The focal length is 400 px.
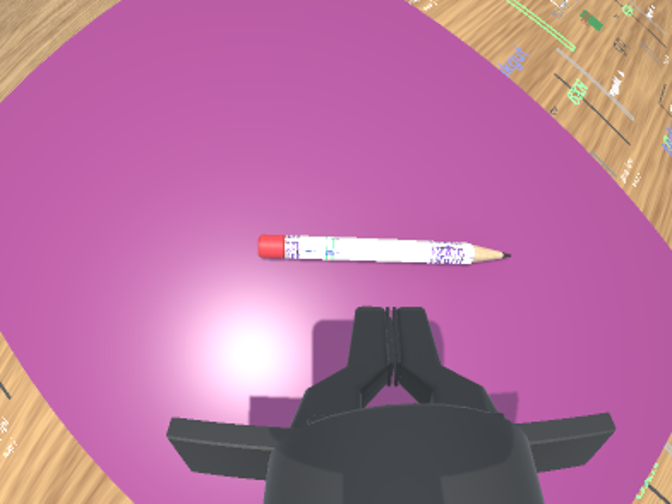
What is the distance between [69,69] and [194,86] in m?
0.09

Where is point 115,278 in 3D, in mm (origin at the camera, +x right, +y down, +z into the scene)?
(-96, 10, 156)

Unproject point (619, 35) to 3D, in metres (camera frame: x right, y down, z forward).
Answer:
(0.227, -0.183, 0.236)

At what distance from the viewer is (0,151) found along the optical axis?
167mm

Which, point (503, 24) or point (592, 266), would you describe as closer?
point (592, 266)

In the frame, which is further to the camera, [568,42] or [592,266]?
[568,42]

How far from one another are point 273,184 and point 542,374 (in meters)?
0.15

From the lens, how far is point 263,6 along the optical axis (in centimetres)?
20.1

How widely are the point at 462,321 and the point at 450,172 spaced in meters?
0.07

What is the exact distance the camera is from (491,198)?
0.588 feet

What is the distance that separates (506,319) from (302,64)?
0.16 meters

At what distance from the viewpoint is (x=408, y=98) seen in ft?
0.62

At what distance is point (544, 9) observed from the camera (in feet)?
0.75

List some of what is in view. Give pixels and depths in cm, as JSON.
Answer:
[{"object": "pencil", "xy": [372, 249], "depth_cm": 15.9}]

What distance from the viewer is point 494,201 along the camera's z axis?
7.05 inches

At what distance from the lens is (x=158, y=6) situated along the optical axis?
0.648ft

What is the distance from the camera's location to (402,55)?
0.20 metres
